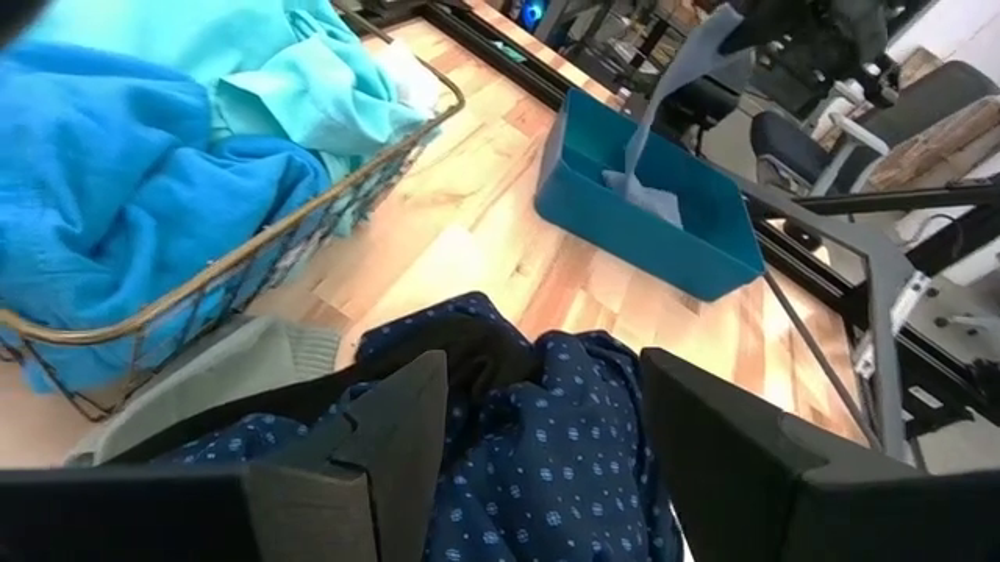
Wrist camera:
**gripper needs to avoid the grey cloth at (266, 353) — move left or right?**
Right.

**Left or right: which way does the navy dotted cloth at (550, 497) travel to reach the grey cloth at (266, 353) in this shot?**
Left.

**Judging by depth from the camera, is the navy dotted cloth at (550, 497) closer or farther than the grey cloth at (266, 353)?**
Closer.

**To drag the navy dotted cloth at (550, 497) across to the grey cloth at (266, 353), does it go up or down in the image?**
Up.

